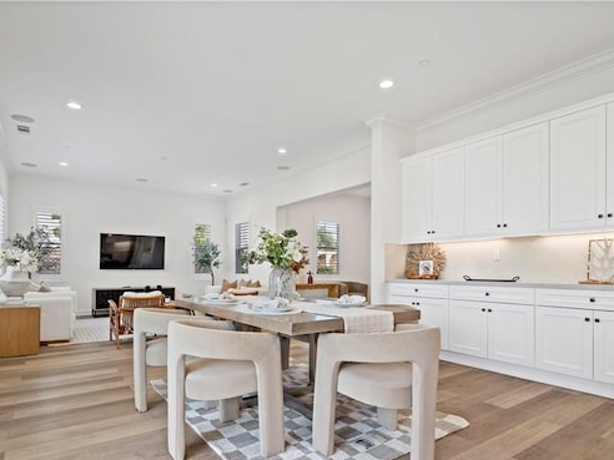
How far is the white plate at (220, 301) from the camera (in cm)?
293.6
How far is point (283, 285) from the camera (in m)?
2.906
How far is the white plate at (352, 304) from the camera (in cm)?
273.3
